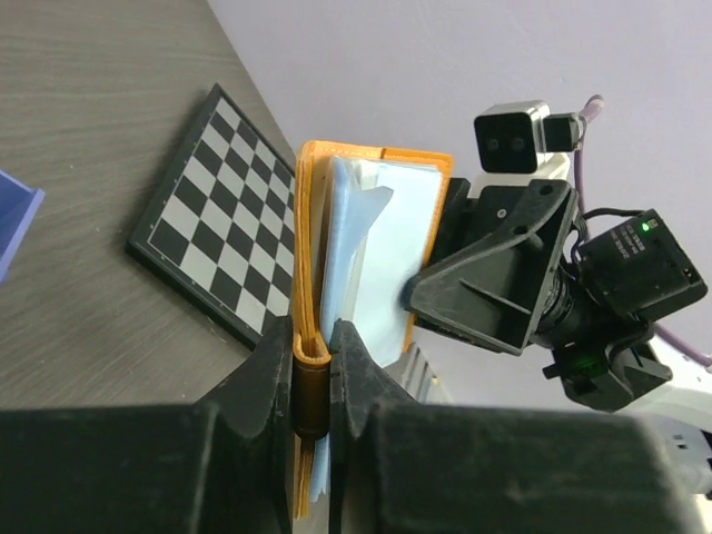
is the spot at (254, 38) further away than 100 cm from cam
no
